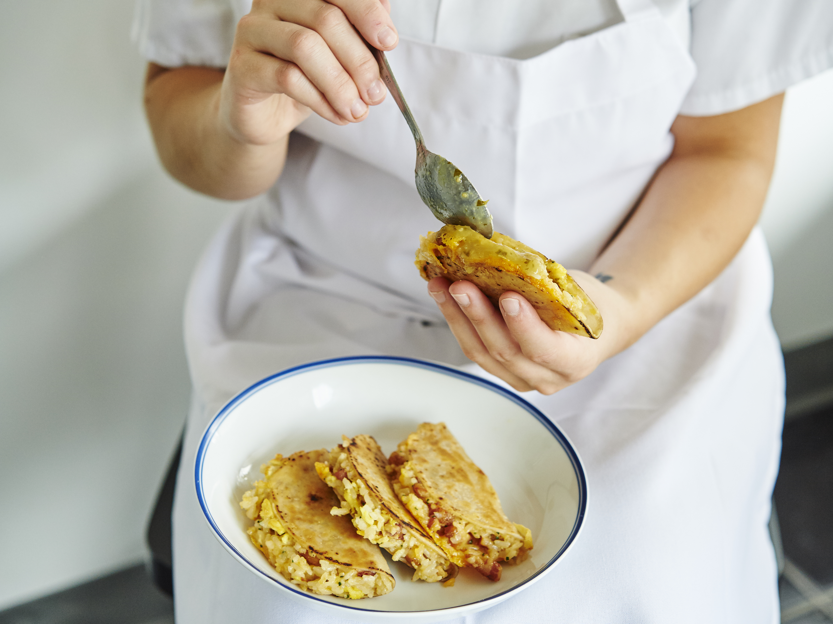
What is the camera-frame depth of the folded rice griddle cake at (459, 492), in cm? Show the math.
Edges: (410, 434), (515, 562)
True span across the line of sight ≈ 14.8 cm
Apparent span = √((515 - 410)² + (562 - 434)²) = 166 px
Focal length ≈ 690 px
Distance = focal length · true span / apparent span = 690 · 14.8 / 166 = 61.5 cm
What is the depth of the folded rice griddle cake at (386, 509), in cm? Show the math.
Edges: (342, 435), (436, 581)
True span across the line of sight ≈ 14.9 cm
Apparent span = √((436 - 342)² + (581 - 435)²) = 174 px
Distance = focal length · true span / apparent span = 690 · 14.9 / 174 = 59.1 cm
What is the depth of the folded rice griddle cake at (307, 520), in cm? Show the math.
Edges: (277, 454), (356, 598)
True span across the line of sight ≈ 13.9 cm
Apparent span = √((356 - 277)² + (598 - 454)²) = 164 px
Distance = focal length · true span / apparent span = 690 · 13.9 / 164 = 58.5 cm
